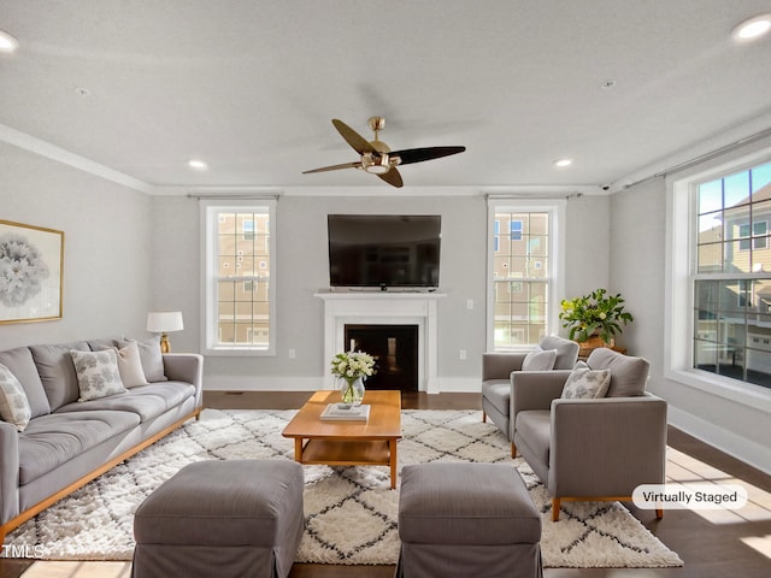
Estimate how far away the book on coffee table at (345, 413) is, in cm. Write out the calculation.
Edges: (322, 412), (369, 412)
Physical size ≈ 34.3 cm
Size in the image = 369 - 322 = 47 px
Focal length ≈ 400 px
Depth = focal length * physical size / size in the image = 400 * 34.3 / 47 = 291.9 cm
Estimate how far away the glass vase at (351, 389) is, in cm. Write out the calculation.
Edges: (356, 378), (356, 406)
Physical size ≈ 21.4 cm
Size in the image = 406 - 378 = 28 px
Depth = focal length * physical size / size in the image = 400 * 21.4 / 28 = 305.7 cm
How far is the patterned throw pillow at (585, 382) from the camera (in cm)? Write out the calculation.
Edges: (564, 384), (610, 384)
Physical size ≈ 29.3 cm
Size in the image = 610 - 564 = 46 px
Depth = focal length * physical size / size in the image = 400 * 29.3 / 46 = 254.8 cm
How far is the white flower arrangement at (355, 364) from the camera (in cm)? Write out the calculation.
Edges: (330, 366), (375, 366)
Physical size ≈ 34.0 cm
Size in the image = 375 - 330 = 45 px
Depth = focal length * physical size / size in the image = 400 * 34.0 / 45 = 302.2 cm
